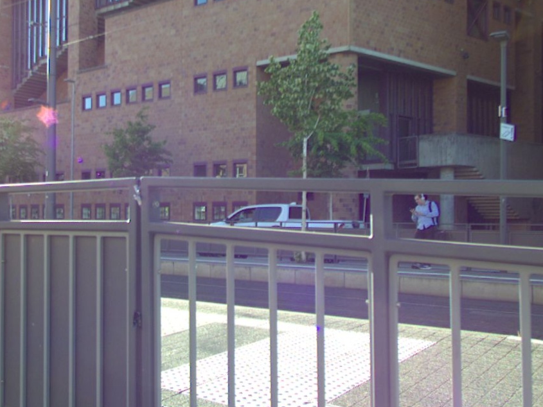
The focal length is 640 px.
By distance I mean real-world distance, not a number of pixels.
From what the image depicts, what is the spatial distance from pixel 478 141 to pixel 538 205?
673 cm

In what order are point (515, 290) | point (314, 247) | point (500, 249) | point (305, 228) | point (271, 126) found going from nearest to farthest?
point (515, 290), point (500, 249), point (314, 247), point (305, 228), point (271, 126)

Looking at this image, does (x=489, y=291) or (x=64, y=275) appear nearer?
(x=489, y=291)

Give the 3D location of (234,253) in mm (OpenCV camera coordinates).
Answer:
(-993, 1268, 16875)

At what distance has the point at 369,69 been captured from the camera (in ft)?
106

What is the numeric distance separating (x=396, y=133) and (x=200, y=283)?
72.0 ft

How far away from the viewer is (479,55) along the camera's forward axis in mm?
36567

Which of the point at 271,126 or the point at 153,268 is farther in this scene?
the point at 271,126

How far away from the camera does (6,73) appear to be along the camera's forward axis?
42.1m

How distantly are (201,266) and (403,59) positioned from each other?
2076 cm

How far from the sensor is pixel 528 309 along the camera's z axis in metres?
10.3

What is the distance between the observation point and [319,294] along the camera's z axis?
38.3ft

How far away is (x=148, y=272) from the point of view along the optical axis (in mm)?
14536

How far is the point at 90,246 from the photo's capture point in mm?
19407

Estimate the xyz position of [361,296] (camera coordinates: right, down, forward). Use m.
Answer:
(1.46, 1.53, 11.39)

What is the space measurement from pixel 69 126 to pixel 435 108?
2053 centimetres

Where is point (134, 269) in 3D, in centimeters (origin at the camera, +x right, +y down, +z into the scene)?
(-321, 150, 1474)

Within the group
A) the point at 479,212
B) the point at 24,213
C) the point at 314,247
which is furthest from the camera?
the point at 479,212

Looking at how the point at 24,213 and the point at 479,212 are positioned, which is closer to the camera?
the point at 24,213

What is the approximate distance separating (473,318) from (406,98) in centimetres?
2607

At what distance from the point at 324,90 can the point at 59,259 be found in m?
7.77

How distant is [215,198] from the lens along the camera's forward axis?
31.9 m

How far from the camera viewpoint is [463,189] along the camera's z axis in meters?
34.4
